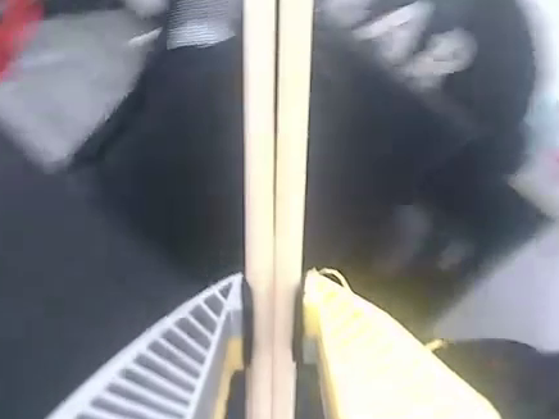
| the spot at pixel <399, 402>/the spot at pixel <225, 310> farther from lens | the spot at pixel <225, 310> |
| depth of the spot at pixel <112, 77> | 219.7 cm |
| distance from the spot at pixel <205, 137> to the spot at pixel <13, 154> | 26.8 cm |
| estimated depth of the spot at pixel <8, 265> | 44.2 cm |
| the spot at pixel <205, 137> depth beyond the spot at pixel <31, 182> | 23.7 cm |
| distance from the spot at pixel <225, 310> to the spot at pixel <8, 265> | 37.7 cm |
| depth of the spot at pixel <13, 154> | 51.7 cm |
